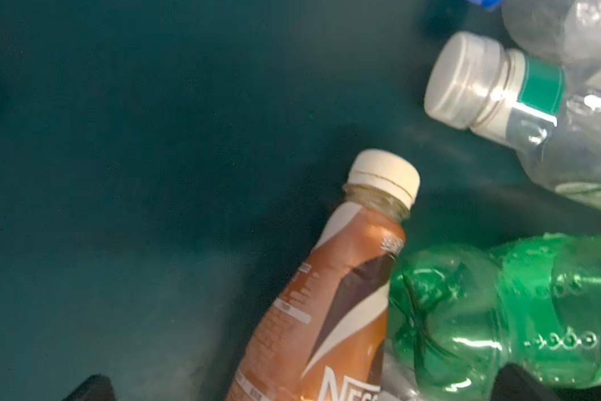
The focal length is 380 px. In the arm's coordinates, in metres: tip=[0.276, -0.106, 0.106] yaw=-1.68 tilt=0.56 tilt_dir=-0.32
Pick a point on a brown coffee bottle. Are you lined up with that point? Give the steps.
Brown coffee bottle: pixel (307, 314)
Going straight down, the gripper lands at: (273, 315)
Gap right in the image: about 0.013 m
Gap up in the image: about 0.001 m
Image right, in the arm's axes = (cos(yaw), sin(yaw)) = (cos(-1.68), sin(-1.68)) = (-0.109, -0.994)
Image up, in the arm's axes = (-sin(yaw), cos(yaw)) = (0.994, -0.109)
Move = gap right * image right + gap up * image up = 0.013 * (-0.109, -0.994) + 0.001 * (0.994, -0.109) = (0.000, -0.013) m
New position = tip + move = (0.276, -0.106) + (0.000, -0.013) = (0.276, -0.119) m
Distance to move = sqrt(0.000^2 + (-0.013)^2) = 0.013 m
Lined up (within 0.02 m)? 0.013 < 0.02, so yes
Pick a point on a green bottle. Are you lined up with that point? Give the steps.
Green bottle: pixel (541, 314)
Going straight down, the gripper lands at: (273, 315)
Gap right in the image: about 0.110 m
Gap up in the image: about 0.000 m
Image right, in the arm's axes = (cos(yaw), sin(yaw)) = (cos(-1.68), sin(-1.68)) = (-0.109, -0.994)
Image up, in the arm's axes = (-sin(yaw), cos(yaw)) = (0.994, -0.109)
Move = gap right * image right + gap up * image up = 0.110 * (-0.109, -0.994) + 0.000 * (0.994, -0.109) = (-0.012, -0.109) m
New position = tip + move = (0.276, -0.106) + (-0.012, -0.109) = (0.264, -0.215) m
Distance to move = sqrt((-0.012)^2 + (-0.109)^2) = 0.110 m
Lined up (within 0.02 m)? 0.110 >= 0.02, so no
